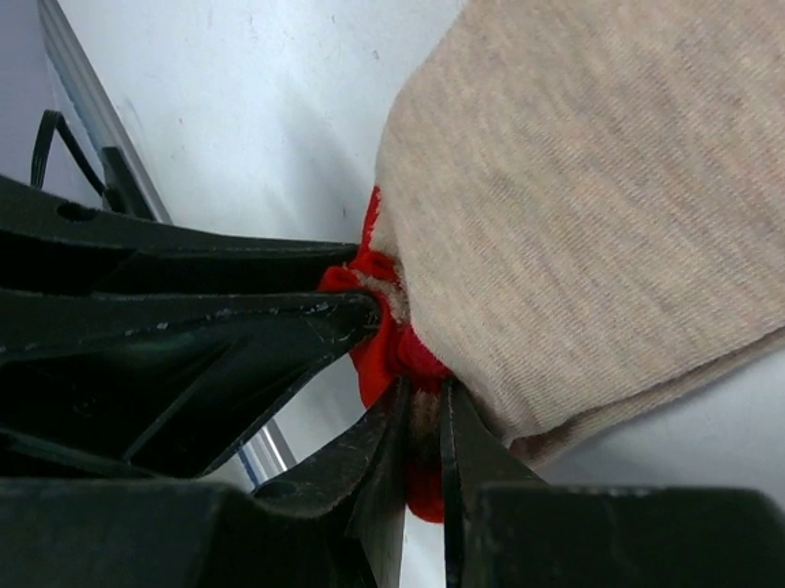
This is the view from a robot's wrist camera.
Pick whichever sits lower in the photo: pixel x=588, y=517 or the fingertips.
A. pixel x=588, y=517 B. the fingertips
A.
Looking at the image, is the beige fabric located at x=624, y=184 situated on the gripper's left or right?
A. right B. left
A.
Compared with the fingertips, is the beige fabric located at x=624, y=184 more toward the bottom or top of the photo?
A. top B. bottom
A.
